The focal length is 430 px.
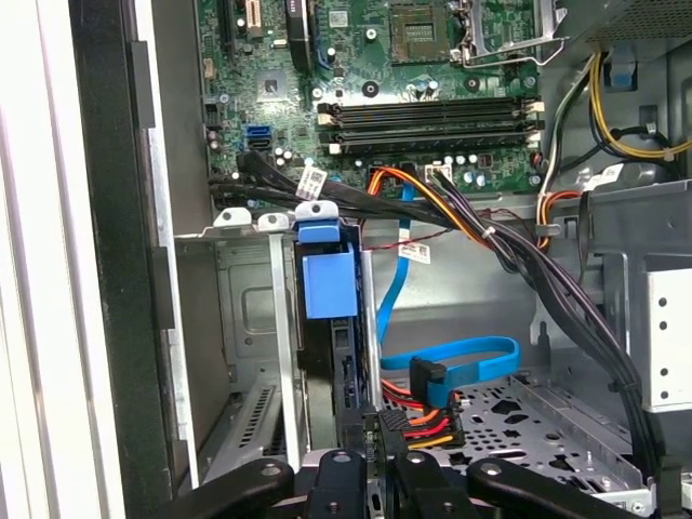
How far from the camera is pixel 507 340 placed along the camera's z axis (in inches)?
7.83

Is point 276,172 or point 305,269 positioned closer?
point 305,269

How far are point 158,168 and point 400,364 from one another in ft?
0.507

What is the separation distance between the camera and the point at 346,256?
0.178m

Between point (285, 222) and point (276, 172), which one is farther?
point (276, 172)

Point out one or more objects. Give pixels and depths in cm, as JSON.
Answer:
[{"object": "disk", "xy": [330, 363], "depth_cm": 18.5}, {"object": "drive cage", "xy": [243, 314], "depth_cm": 33.2}]

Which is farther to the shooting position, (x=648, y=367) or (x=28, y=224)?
(x=28, y=224)

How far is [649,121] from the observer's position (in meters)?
0.332

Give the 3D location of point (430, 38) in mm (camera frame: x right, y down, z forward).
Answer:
(63, -166, 311)

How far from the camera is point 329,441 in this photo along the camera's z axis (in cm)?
18.7

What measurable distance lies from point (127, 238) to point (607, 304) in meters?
0.274

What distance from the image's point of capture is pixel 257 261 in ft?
1.082

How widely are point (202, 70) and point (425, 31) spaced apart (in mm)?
164

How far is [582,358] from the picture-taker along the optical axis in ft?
0.966

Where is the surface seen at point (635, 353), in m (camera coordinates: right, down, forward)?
(0.161, 0.048, 0.234)

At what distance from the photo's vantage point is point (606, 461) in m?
0.216

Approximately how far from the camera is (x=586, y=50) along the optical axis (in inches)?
11.84

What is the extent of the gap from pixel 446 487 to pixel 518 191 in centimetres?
28.1
